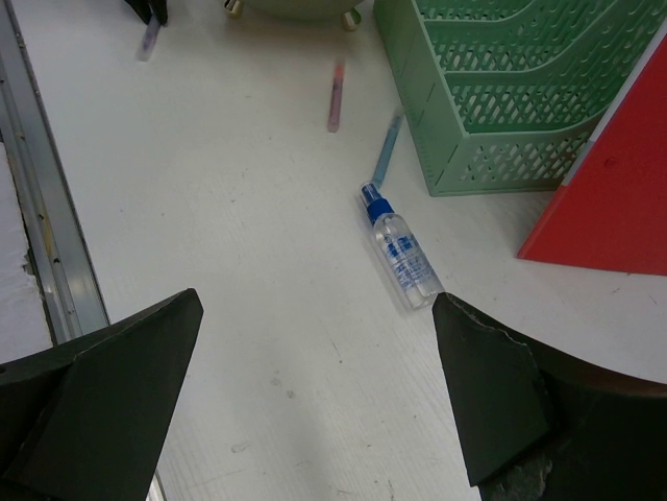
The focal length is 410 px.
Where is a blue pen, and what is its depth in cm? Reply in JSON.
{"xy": [386, 156], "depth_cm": 44.0}
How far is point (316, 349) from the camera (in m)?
0.339
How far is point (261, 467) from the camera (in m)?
0.295
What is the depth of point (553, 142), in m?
0.373
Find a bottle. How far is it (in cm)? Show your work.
Location: (415, 279)
Opposite edges: (379, 254), (412, 235)
Size in the image = sqrt((412 - 379)**2 + (254 - 235)**2) = 38 px
Real size ~ 3.5 cm
Depth = focal length * real size / size in the image = 410 * 3.5 / 38 = 37.8 cm
